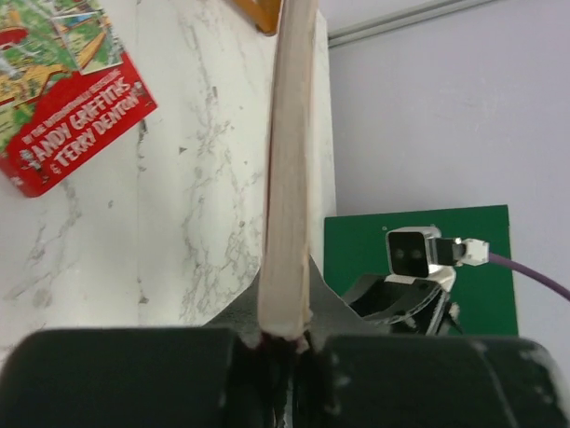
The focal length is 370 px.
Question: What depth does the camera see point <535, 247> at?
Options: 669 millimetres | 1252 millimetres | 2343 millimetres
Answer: 669 millimetres

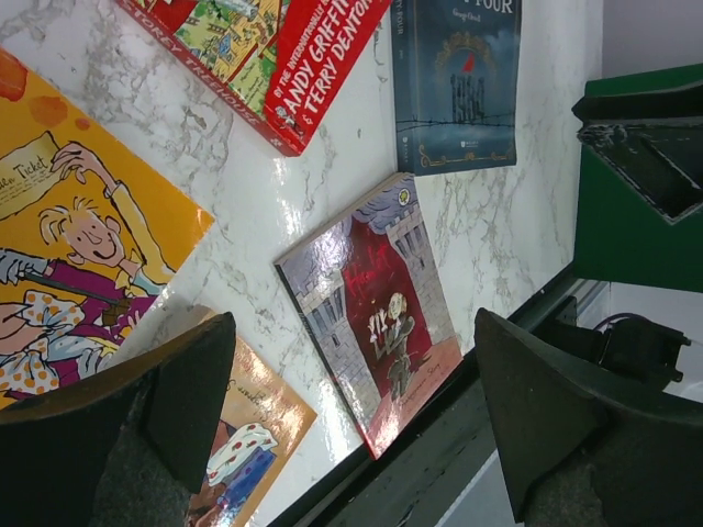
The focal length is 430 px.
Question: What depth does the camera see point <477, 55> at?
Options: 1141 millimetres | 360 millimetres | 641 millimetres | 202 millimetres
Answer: 360 millimetres

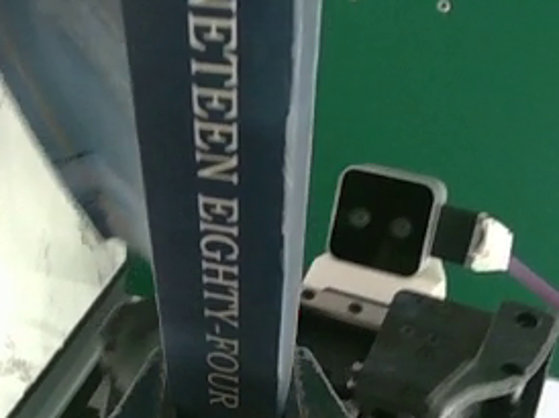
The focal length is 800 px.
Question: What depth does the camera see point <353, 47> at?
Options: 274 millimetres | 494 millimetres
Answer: 494 millimetres

